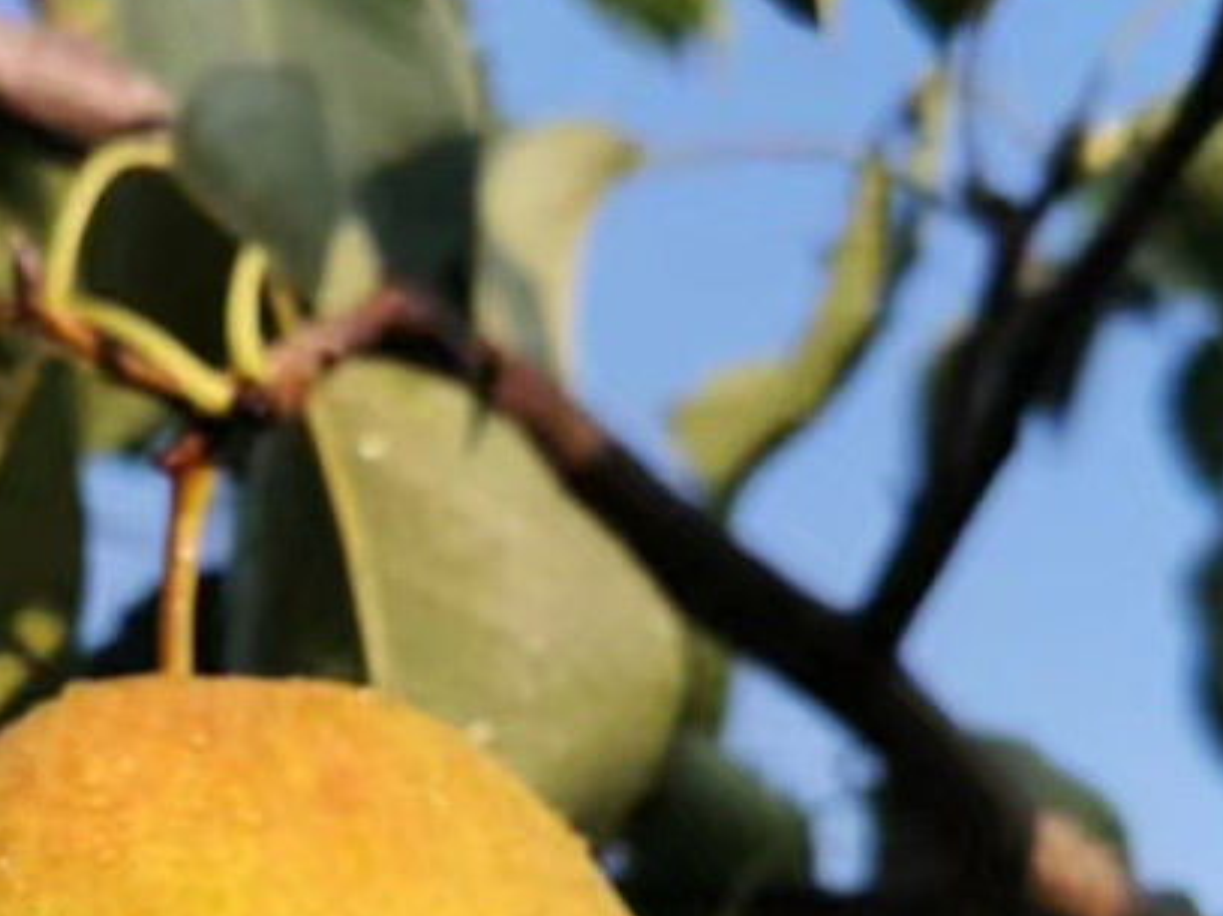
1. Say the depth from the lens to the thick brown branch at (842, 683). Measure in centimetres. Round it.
about 51 cm
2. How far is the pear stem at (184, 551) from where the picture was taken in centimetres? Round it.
about 45 cm
